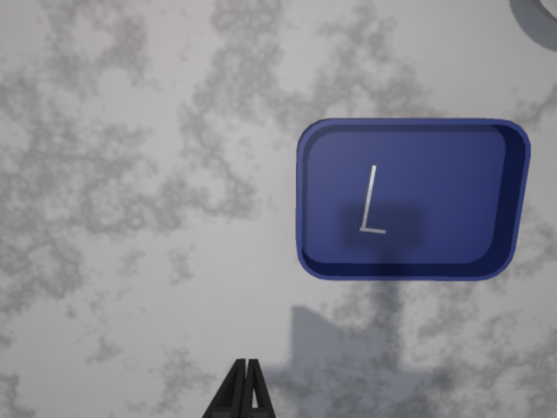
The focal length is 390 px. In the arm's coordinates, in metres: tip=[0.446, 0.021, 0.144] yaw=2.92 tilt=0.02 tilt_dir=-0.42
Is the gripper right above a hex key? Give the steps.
Hex key: at (367, 204)
Where the gripper would land: (263, 256)
Gap right in the image ≈ 0.065 m
Gap up in the image ≈ 0.038 m
Image right, in the arm's axes = (cos(yaw), sin(yaw)) = (cos(2.92), sin(2.92)) = (-0.976, 0.220)
Image up, in the arm's axes = (-sin(yaw), cos(yaw)) = (-0.220, -0.976)
Move = gap right * image right + gap up * image up = 0.065 * (-0.976, 0.220) + 0.038 * (-0.220, -0.976) = (-0.072, -0.023) m
Target = tip + move = (0.446, 0.021) + (-0.072, -0.023) = (0.374, -0.002) m
Length of the move = sqrt((-0.072)^2 + (-0.023)^2) = 0.076 m
Lined up (within 0.02 m)? 0.076 >= 0.02, so no
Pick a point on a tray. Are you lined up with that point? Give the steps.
Tray: at (416, 197)
Where the gripper would land: (263, 256)
Gap right in the image ≈ 0.097 m
Gap up in the image ≈ 0.043 m
Image right, in the arm's axes = (cos(yaw), sin(yaw)) = (cos(2.92), sin(2.92)) = (-0.976, 0.220)
Image up, in the arm's axes = (-sin(yaw), cos(yaw)) = (-0.220, -0.976)
Move = gap right * image right + gap up * image up = 0.097 * (-0.976, 0.220) + 0.043 * (-0.220, -0.976) = (-0.104, -0.021) m
Target = tip + move = (0.446, 0.021) + (-0.104, -0.021) = (0.342, 0.000) m
Length of the move = sqrt((-0.104)^2 + (-0.021)^2) = 0.106 m
Lined up (within 0.02 m)? 0.106 >= 0.02, so no
